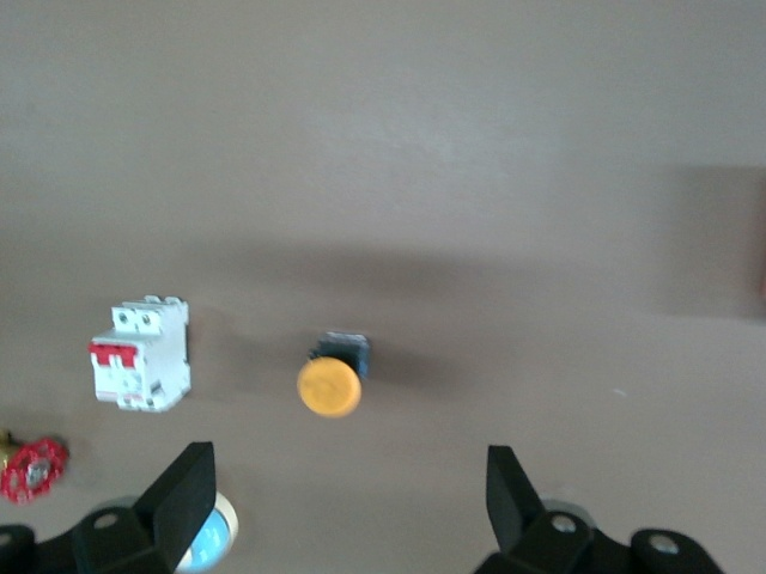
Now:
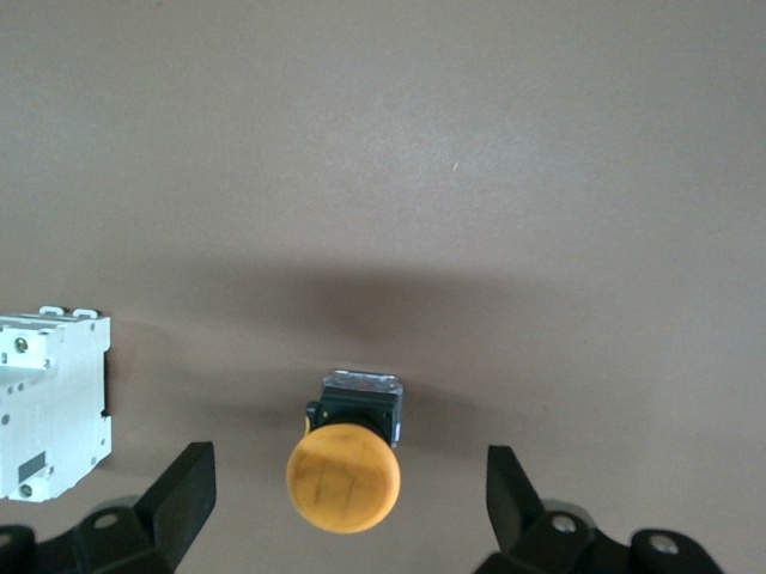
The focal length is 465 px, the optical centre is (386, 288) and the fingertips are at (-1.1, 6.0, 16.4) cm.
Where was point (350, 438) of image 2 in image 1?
[331, 365]
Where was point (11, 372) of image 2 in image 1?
[141, 335]
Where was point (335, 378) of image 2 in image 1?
[326, 336]
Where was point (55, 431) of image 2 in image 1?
[164, 369]
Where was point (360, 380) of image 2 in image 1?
[341, 337]
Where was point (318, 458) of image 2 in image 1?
[314, 375]
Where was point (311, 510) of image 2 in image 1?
[311, 401]
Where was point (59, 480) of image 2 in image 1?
[167, 399]
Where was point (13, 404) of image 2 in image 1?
[148, 352]
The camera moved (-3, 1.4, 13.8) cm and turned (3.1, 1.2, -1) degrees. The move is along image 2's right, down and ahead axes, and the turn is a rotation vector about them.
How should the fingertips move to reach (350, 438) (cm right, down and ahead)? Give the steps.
Same point in image 1: (331, 365)
Lens distortion: small
Without the rotation = (331, 365) rotated by (-3.1, -1.2, 1) degrees = (319, 390)
Disparity in y = 390 − 438 = -48 px
Pixels from centre = 390 − 288 = 102 px
Depth = (focal length × move down − pixels from centre × move ahead) / disparity = (465 × 1.4 − 102 × 13.8) / (-48) = (651 − 1407.6) / (-48) = -756.6 / (-48) = 15.8 cm
Right of the camera = (x − centre x) × depth / focal length = (350 − 386) × 15.8 / 465 = -1.2 cm
Down from the camera = (y − centre y) × depth / focal length = (438 − 288) × 15.8 / 465 = 5.1 cm
From the fingertips = (right, down, depth) − fingertips = (-1.2, 5.1, 15.8) − (-1.1, 6.0, 16.4) = (-0.1, -0.9, -0.6) cm
Is that point where the fingertips would close? yes
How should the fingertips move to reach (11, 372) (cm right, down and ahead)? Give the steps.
Same point in image 1: (141, 335)
Lens distortion: small
Without the rotation = (141, 335) rotated by (-3.1, -1.2, 1) degrees = (126, 357)
Disparity in x = 126 − 11 = 115 px
Pixels from centre = 126 − 386 = -260 px
Depth = (focal length × move right − pixels from centre × move ahead) / disparity = (465 × (-3) − (-260) × 13.8) / 115 = (-1395 − (-3588)) / 115 = 2193 / 115 = 19.1 cm
Right of the camera ≈ -15.6 cm
Down from the camera ≈ 3.5 cm
From the fingertips = (right, down, depth) − fingertips = (-15.6, 3.5, 19.1) − (-1.1, 6.0, 16.4) = (-14.5, -2.5, 2.7) cm
Is that point where the fingertips would close? no
